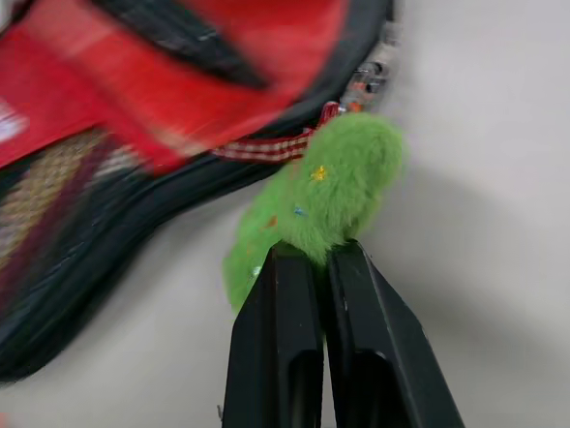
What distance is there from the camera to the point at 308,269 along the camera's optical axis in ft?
0.249

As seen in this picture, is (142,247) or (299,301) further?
(142,247)

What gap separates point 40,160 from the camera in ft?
0.492

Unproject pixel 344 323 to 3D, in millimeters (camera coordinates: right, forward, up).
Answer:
(10, 66, -19)

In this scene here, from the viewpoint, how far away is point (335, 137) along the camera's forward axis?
0.087 m

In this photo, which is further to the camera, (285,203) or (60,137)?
(60,137)

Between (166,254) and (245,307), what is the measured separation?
85mm

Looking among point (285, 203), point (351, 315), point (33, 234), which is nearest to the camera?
point (351, 315)

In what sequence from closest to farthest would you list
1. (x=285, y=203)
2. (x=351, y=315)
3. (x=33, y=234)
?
(x=351, y=315) < (x=285, y=203) < (x=33, y=234)

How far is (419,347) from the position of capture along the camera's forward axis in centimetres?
6.4

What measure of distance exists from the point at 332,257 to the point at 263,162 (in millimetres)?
63

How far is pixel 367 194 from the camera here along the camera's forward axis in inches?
3.41

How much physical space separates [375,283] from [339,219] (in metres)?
0.017

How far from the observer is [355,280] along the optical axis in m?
0.072

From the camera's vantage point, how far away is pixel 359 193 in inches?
3.36

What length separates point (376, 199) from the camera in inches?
3.48

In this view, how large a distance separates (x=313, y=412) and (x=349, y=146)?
0.176 feet

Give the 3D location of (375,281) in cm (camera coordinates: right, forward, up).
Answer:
(1.7, 7.3, -1.3)

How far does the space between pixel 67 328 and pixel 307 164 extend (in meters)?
0.121

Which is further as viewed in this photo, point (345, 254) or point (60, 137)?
point (60, 137)

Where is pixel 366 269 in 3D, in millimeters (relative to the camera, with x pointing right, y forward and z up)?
(16, 75, -11)

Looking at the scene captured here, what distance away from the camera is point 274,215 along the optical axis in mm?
97
